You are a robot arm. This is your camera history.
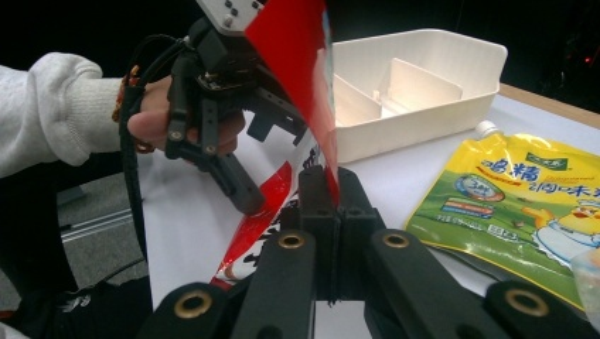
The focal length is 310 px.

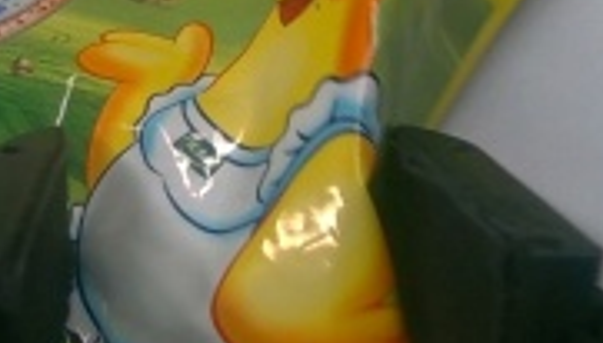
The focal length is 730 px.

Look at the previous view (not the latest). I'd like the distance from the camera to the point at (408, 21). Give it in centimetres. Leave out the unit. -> 132
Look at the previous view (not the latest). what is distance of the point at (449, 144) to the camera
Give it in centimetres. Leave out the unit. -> 35
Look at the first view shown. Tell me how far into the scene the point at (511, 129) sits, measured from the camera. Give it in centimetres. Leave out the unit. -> 38
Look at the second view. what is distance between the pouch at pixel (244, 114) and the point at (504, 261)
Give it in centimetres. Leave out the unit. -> 4
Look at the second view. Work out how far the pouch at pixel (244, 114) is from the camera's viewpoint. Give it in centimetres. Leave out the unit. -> 10
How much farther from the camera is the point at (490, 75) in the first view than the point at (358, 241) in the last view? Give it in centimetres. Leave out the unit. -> 28
